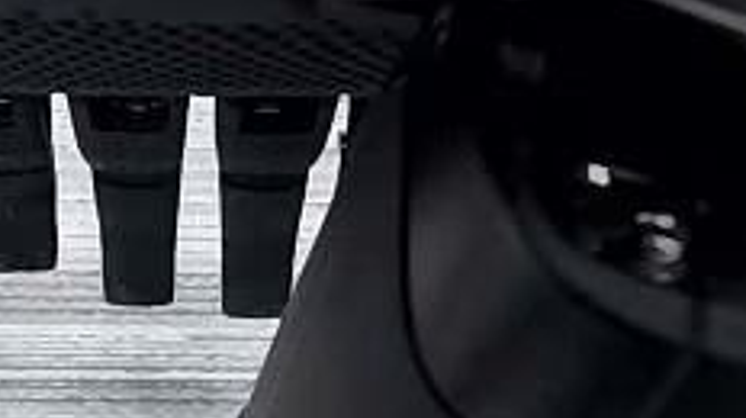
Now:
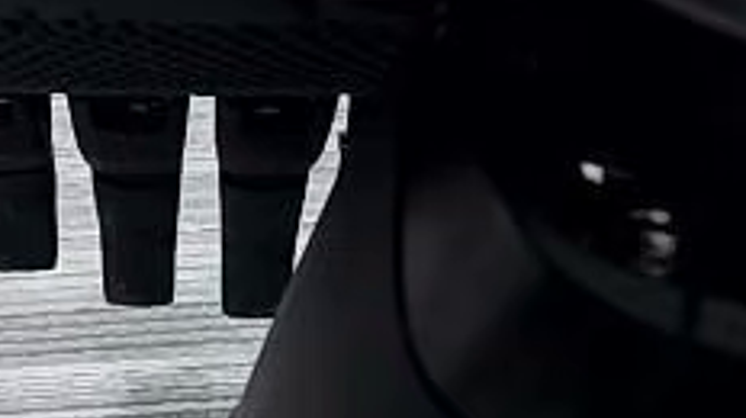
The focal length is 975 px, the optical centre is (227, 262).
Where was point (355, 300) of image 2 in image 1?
on the gripper
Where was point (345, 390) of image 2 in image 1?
on the gripper
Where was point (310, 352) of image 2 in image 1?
on the gripper
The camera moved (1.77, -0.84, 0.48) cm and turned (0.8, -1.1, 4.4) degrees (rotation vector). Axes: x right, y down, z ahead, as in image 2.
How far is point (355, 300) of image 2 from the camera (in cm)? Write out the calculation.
Match in image 1: it moves with the camera, so can't triangulate
Estimated depth ≈ 6.2 cm
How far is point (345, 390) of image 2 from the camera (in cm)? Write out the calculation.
Match in image 1: it moves with the camera, so can't triangulate
Estimated depth ≈ 6.4 cm
